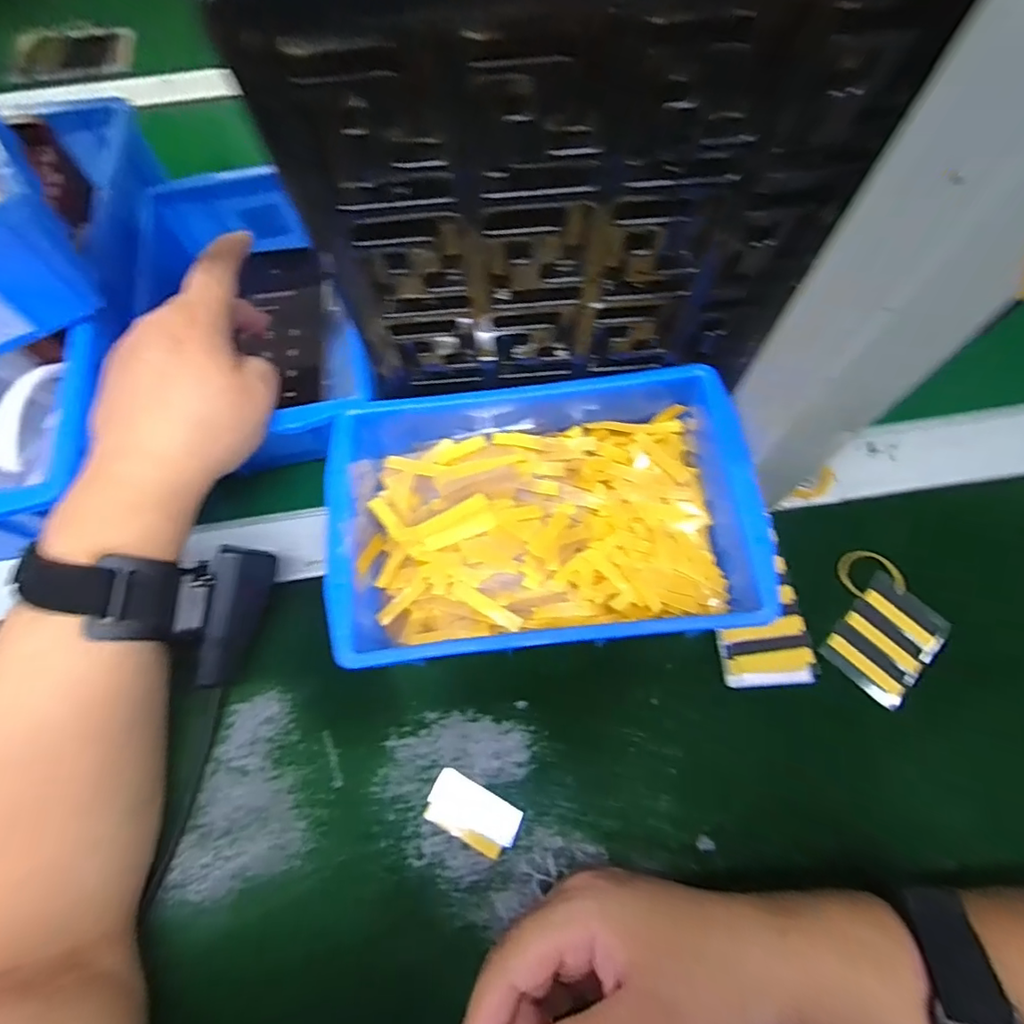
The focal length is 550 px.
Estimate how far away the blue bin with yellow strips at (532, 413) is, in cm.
29.0
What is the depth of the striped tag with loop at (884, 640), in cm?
29.5
